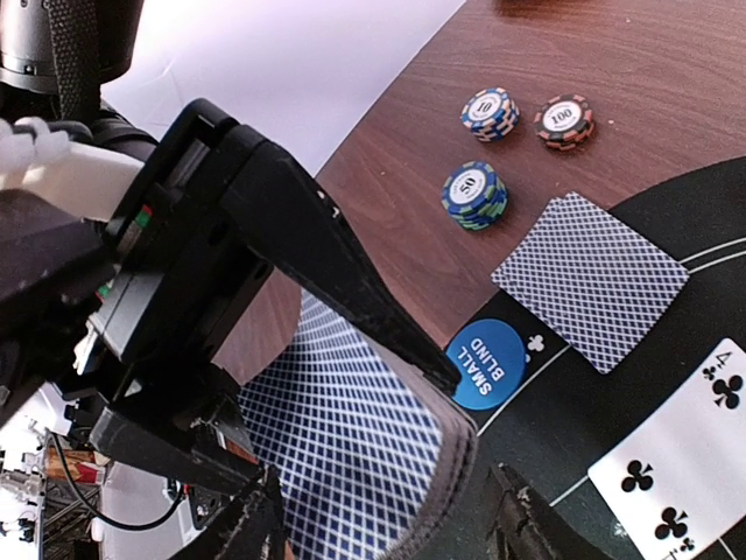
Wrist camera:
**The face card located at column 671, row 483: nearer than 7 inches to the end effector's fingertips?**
Yes.

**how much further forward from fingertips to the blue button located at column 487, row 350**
About 10.5 centimetres along the axis.

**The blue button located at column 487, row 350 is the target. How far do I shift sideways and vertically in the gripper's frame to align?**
You'd move 5.5 centimetres right and 2.9 centimetres down.

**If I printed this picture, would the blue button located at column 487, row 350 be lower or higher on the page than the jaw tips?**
In the picture, the blue button located at column 487, row 350 appears higher than the jaw tips.

